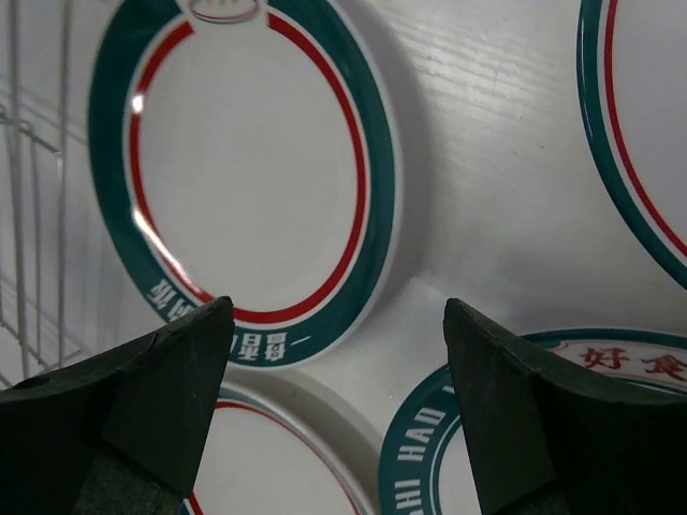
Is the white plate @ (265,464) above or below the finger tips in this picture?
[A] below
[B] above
A
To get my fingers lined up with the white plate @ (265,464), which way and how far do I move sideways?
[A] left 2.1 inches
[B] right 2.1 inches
A
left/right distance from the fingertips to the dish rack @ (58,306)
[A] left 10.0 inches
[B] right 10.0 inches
A
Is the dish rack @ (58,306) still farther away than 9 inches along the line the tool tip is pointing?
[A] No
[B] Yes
A
